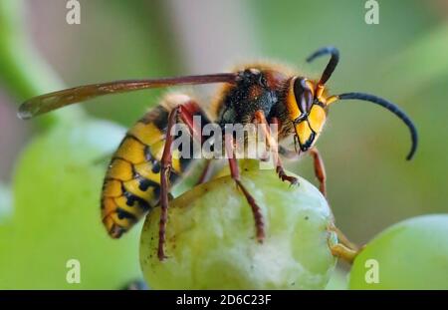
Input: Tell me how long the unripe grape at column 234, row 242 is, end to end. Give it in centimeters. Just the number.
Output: 1.8
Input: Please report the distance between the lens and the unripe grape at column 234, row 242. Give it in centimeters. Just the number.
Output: 12.4
